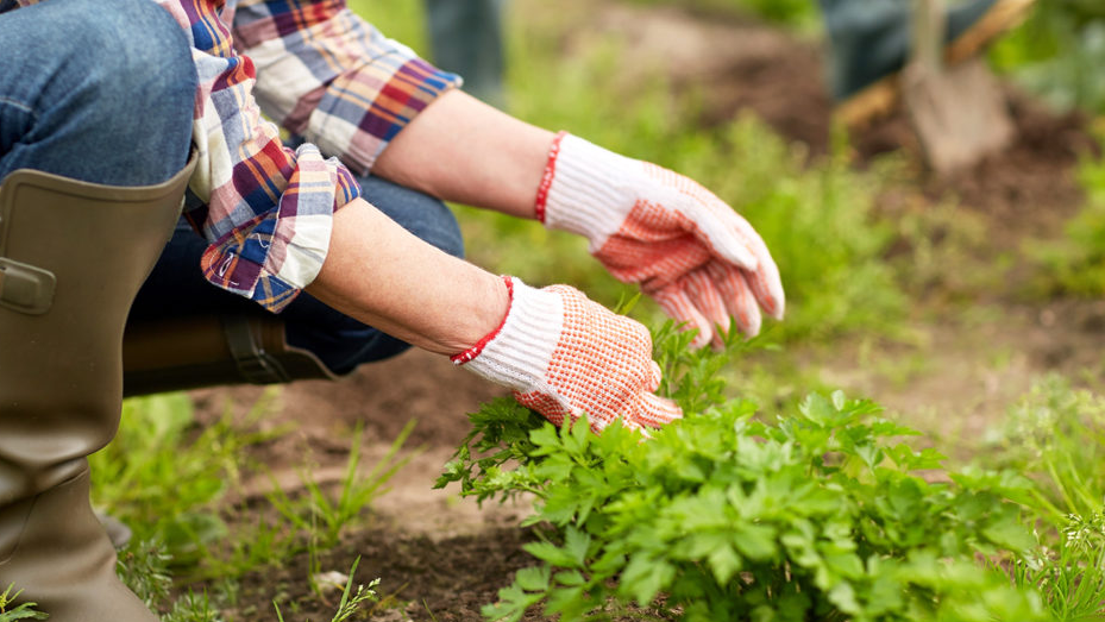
To fit around the gardening glove @ x=661, y=237, the fingers should spread 9.3 cm.
The camera is separated from the gardening glove @ x=661, y=237 by 131.7 cm.
